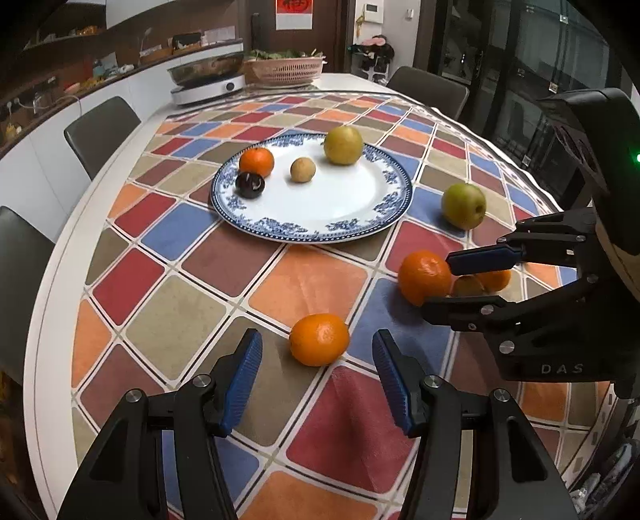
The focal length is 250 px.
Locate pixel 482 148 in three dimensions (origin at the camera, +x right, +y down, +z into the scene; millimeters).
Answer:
(364, -274, 403)

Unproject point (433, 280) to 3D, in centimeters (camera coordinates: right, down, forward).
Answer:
(7.6, 0.6, 14.8)

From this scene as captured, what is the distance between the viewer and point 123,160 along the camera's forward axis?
13.49 inches

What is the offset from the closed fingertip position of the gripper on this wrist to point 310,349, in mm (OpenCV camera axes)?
(-4, 7, -3)

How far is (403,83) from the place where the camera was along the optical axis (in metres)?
0.679

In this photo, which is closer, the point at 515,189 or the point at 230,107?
the point at 515,189

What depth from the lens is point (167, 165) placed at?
0.303 metres

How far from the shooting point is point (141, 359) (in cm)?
13.7

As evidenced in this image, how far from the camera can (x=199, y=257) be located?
0.638ft

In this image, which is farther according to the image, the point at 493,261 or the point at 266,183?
the point at 266,183

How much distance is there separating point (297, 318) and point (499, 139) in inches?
63.79

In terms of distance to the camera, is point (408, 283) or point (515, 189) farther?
point (515, 189)

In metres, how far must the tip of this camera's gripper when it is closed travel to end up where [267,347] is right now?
0.041

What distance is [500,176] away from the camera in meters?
0.326

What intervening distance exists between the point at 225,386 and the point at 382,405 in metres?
0.098

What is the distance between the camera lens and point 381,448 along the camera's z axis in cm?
11.3

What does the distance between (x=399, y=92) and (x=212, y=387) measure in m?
1.000

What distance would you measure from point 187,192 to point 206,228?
0.083 meters

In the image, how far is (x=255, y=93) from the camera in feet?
1.926

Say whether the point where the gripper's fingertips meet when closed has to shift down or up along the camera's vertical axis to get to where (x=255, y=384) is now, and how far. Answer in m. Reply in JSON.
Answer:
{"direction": "down", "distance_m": 0.034}

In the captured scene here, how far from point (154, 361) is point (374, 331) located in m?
0.157

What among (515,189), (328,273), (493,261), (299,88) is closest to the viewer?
(493,261)

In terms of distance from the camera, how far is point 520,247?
0.120m

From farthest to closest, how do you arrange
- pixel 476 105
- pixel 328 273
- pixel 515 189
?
pixel 476 105 > pixel 515 189 > pixel 328 273

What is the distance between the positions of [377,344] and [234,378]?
0.221ft

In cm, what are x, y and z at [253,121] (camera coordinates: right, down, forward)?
(-12.4, -29.0, 39.8)

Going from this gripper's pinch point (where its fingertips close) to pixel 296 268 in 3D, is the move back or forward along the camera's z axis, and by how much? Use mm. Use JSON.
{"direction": "forward", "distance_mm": 59}
